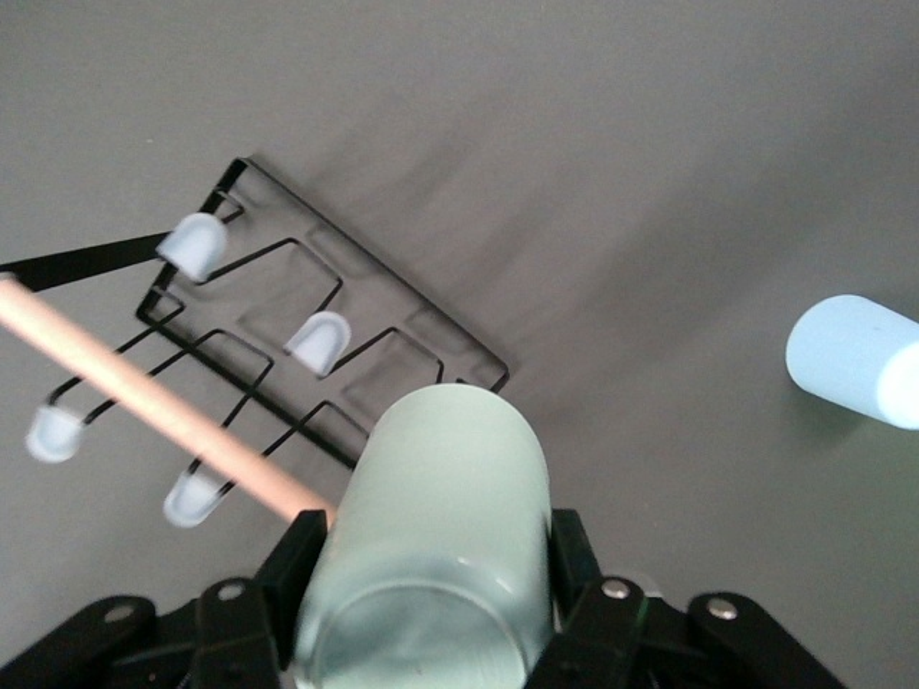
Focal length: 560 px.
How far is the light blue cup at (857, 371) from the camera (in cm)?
36.5
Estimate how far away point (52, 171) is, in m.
0.352
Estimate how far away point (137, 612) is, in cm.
10.4
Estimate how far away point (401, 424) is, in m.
0.180
